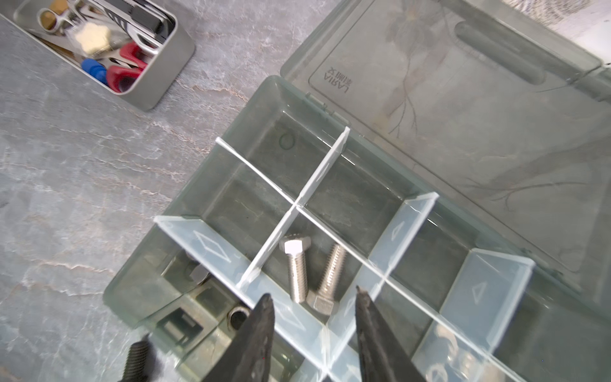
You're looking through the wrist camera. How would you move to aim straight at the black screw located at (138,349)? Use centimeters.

Left by 14.3 cm / down by 10.5 cm.

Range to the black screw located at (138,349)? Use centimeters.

17.8 cm.

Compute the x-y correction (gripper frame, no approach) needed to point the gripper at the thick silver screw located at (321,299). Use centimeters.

Right by 0.8 cm / down by 6.0 cm.

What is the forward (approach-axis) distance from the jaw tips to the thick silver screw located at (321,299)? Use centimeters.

5.0 cm.

